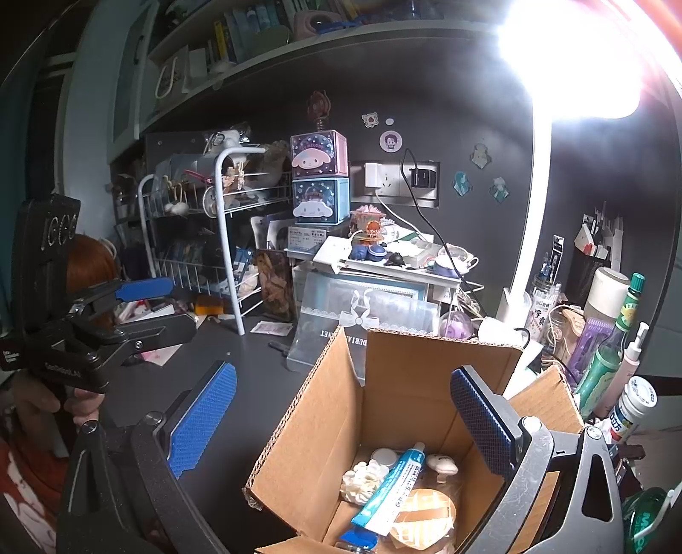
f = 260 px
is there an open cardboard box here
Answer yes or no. Yes.
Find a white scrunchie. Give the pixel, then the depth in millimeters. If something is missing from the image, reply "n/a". <362, 482>, 209 millimeters
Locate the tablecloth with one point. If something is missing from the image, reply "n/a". n/a
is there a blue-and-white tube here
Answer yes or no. Yes.
